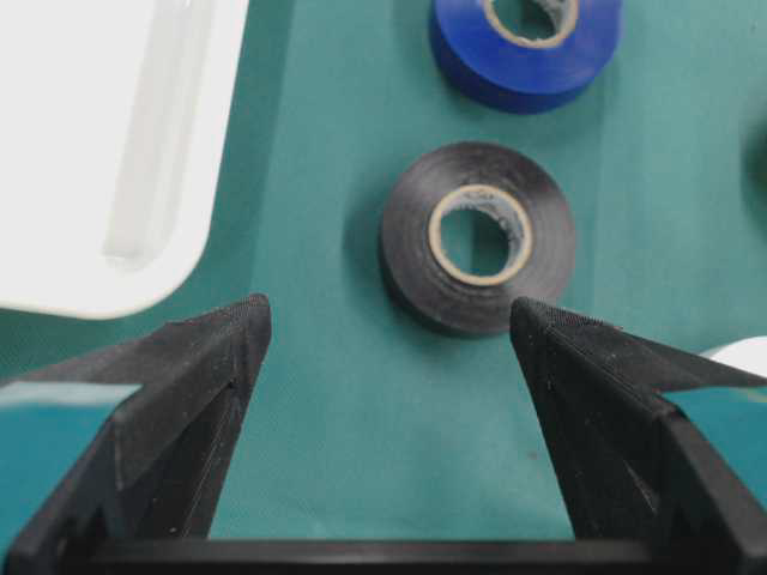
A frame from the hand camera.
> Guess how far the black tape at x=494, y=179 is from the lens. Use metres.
About 0.275 m.
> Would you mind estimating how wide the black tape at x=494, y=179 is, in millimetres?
About 69 mm.
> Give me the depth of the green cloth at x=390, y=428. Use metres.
About 0.268 m.
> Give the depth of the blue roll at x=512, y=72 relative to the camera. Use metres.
About 0.288 m.
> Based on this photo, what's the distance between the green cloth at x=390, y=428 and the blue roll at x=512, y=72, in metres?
About 0.140 m.
